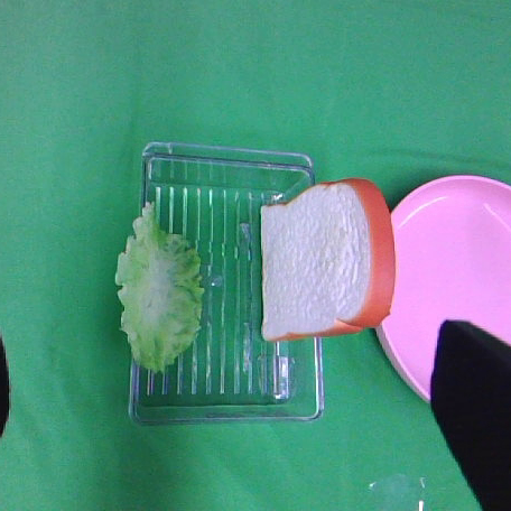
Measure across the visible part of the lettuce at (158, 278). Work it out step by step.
True span ≈ 11.6 cm
Edge pixels: (150, 203), (168, 364)
Apparent span = √((168 - 150)² + (364 - 203)²) = 162 px
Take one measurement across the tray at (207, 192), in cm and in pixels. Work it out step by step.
True span ≈ 20.8 cm
Edge pixels: (226, 148), (226, 419)
Apparent span = 419 - 148 = 271 px
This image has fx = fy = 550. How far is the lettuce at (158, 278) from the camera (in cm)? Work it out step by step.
Depth = focal length · true span / apparent span = 550 · 11.6 / 162 = 39.4 cm
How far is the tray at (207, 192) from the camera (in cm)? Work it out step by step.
Depth = focal length · true span / apparent span = 550 · 20.8 / 271 = 42.2 cm
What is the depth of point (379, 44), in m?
0.536
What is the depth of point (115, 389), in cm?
40.3
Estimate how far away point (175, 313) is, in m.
0.418
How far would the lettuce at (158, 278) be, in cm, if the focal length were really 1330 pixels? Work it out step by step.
Depth = focal length · true span / apparent span = 1330 · 11.6 / 162 = 95.2 cm
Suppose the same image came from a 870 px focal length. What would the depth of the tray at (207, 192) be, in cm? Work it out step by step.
Depth = focal length · true span / apparent span = 870 · 20.8 / 271 = 66.8 cm
